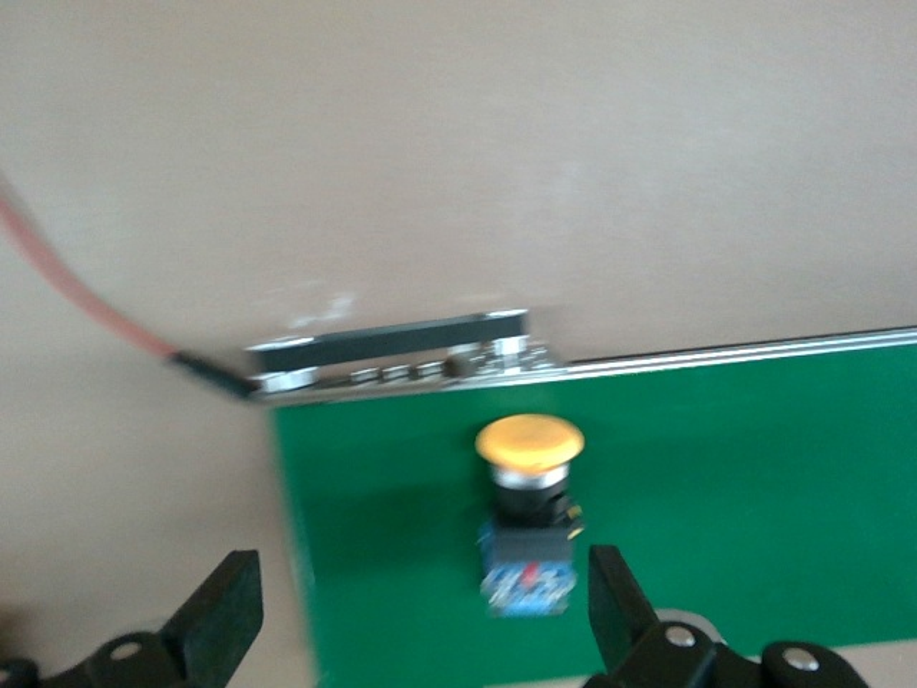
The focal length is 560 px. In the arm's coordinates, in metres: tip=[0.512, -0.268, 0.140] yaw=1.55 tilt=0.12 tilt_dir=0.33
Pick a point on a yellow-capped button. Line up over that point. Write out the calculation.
Yellow-capped button: at (530, 443)
Where the gripper would land: (431, 456)
Offset right in the picture ~ 0.042 m
Offset up in the picture ~ 0.008 m
Picture right, in the arm's axes = (cos(yaw), sin(yaw)) = (cos(1.55), sin(1.55)) = (0.021, 1.000)
Picture up, in the arm's axes = (-sin(yaw), cos(yaw)) = (-1.000, 0.021)
Move = offset right * picture right + offset up * picture up = 0.042 * (0.021, 1.000) + 0.008 * (-1.000, 0.021) = (-0.007, 0.042) m
Target = tip + move = (0.512, -0.268) + (-0.007, 0.042) = (0.505, -0.226) m
Length of the move = sqrt((-0.007)**2 + 0.042**2) = 0.043 m
Lined up to begin with (within 0.02 m)? 0.043 >= 0.02, so no
